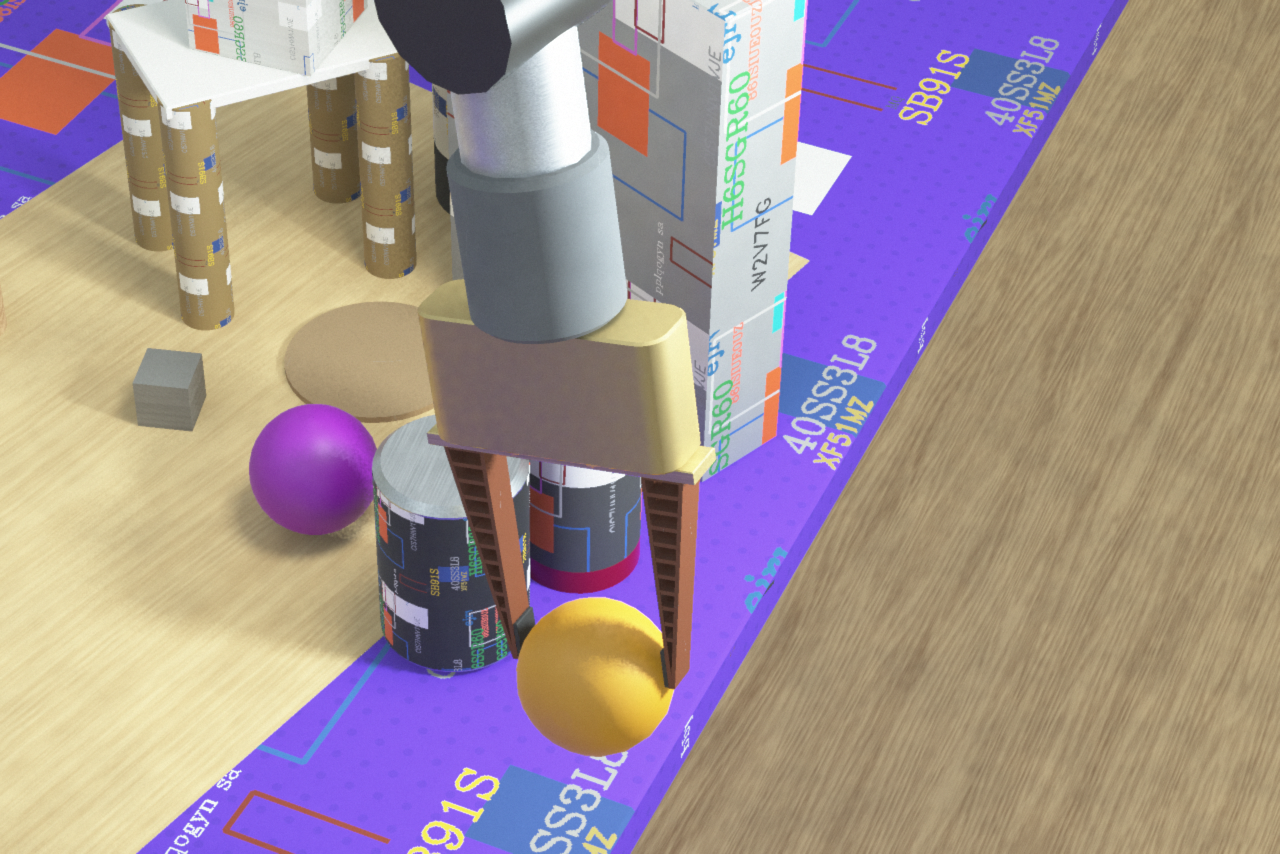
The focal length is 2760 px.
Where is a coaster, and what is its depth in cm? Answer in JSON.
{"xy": [362, 362], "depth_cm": 151.6}
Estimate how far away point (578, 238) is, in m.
1.013
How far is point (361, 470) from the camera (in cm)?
138.4
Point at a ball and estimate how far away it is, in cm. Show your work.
Pixel: (313, 469)
Opposite edges: (308, 534), (316, 404)
Apparent size = √((316 - 308)² + (534 - 404)²) = 130 px
Actual size ≈ 6.5 cm
Distance from the camera = focal length × actual size / apparent size = 2760 × 6.5 / 130 = 138.0 cm
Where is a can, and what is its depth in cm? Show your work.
Pixel: (436, 556)
Opposite edges: (382, 441), (456, 671)
Apparent size = √((456 - 382)² + (671 - 441)²) = 242 px
Actual size ≈ 12.1 cm
Distance from the camera = focal length × actual size / apparent size = 2760 × 12.1 / 242 = 138.0 cm
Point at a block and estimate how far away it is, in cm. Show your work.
Pixel: (169, 389)
Opposite edges: (165, 428), (173, 350)
Apparent size = √((173 - 165)² + (428 - 350)²) = 78 px
Actual size ≈ 4.2 cm
Distance from the camera = focal length × actual size / apparent size = 2760 × 4.2 / 78 = 148.6 cm
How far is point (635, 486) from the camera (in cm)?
136.4
